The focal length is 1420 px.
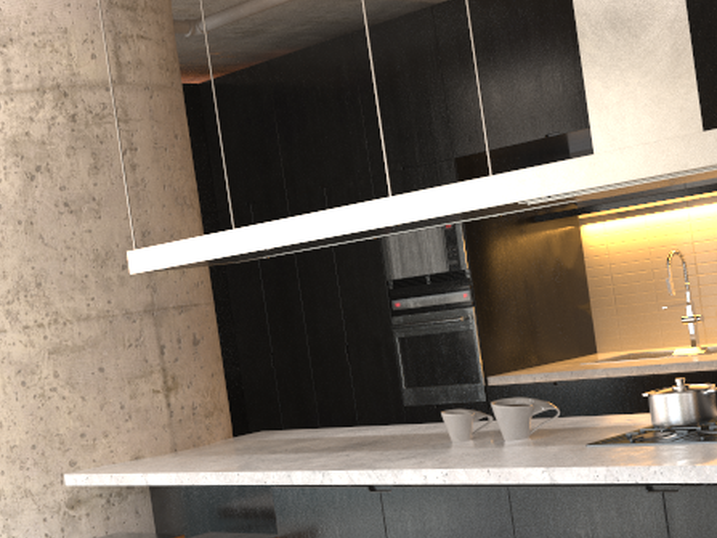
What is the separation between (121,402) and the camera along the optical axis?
19.5 ft

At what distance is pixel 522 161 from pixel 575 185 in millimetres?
4268

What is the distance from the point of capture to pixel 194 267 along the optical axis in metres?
5.89

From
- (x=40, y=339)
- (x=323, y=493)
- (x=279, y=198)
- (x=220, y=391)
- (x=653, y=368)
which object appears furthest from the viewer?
(x=279, y=198)

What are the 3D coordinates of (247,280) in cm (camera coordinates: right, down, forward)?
(-71, 8, 932)

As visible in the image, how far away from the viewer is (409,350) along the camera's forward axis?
325 inches

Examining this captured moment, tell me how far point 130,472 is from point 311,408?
3546mm

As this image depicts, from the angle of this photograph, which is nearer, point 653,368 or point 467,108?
point 653,368

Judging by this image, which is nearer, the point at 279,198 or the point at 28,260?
the point at 28,260

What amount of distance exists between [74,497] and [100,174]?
1325mm

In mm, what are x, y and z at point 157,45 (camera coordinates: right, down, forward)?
(-854, -957, 6272)

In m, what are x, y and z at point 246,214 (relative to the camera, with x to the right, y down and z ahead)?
(-0.71, -0.35, 9.27)

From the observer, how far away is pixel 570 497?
383cm

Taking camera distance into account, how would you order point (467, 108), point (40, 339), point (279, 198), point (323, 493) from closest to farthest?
1. point (323, 493)
2. point (40, 339)
3. point (467, 108)
4. point (279, 198)

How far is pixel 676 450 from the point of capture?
151 inches

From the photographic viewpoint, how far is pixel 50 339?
5.94 meters

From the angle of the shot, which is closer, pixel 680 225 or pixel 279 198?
pixel 680 225

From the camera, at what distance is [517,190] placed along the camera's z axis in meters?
4.16

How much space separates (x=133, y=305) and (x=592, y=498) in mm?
2765

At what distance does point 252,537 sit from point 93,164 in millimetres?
1796

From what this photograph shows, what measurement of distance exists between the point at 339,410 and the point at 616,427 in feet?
14.2

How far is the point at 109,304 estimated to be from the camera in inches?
235

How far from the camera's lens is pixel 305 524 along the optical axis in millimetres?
4692
